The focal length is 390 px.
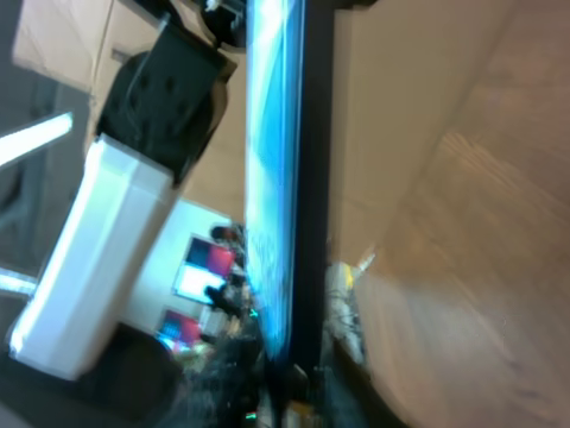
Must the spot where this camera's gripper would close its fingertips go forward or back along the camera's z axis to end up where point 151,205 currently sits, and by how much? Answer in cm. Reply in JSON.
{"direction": "forward", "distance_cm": 15.1}

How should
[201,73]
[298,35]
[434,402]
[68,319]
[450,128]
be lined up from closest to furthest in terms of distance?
[298,35]
[201,73]
[68,319]
[434,402]
[450,128]

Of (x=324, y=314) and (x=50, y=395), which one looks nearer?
(x=324, y=314)

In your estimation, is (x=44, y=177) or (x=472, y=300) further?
(x=44, y=177)

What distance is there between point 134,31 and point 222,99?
0.59 m

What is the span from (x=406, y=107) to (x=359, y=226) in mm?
267

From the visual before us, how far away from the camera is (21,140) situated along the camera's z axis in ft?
10.02

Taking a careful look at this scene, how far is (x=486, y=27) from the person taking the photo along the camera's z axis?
0.68 m

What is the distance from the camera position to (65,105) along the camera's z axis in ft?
11.49

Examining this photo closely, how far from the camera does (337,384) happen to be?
0.225 ft

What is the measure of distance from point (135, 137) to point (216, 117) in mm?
50

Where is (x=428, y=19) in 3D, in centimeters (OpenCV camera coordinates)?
(25.5, -34.6, 67.7)

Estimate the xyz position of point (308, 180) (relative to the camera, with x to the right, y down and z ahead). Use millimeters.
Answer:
(4, -6, 67)

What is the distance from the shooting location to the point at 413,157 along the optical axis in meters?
0.78

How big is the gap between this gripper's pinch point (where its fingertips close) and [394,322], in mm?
609

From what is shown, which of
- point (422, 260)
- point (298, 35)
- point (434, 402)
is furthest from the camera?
point (422, 260)

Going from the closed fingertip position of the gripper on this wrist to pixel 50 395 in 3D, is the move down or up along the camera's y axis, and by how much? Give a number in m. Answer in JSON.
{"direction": "down", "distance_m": 0.096}

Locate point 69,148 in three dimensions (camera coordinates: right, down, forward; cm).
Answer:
(-210.9, -64.6, 377.1)

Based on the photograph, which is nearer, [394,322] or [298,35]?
[298,35]

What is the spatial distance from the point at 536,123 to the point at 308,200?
0.57 metres

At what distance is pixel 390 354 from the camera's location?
0.63m

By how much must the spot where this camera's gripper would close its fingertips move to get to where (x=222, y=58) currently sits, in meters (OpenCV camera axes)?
(-0.036, -0.123, 0.124)

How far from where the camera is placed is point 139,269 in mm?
272

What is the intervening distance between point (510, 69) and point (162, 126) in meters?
0.61

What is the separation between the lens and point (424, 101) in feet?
2.40

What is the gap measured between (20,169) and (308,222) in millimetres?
4488

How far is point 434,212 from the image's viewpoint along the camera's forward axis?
67.2 cm
